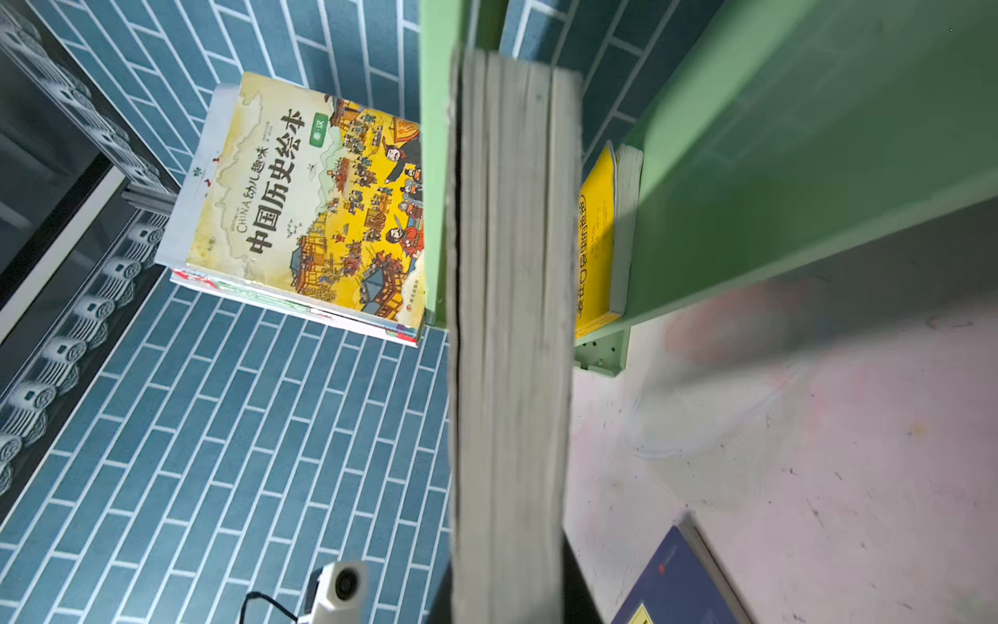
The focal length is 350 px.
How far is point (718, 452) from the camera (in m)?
0.31
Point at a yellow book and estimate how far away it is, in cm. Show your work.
Location: (608, 200)
Edges: (593, 330), (614, 152)
Span in pixels = √((614 − 593)² + (330 − 152)²) = 179 px
True span ≈ 14.3 cm
Depth = focal length × true span ÷ span in pixels = 350 × 14.3 ÷ 179 = 28.0 cm
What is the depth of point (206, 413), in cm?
64.8
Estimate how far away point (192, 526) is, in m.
0.59
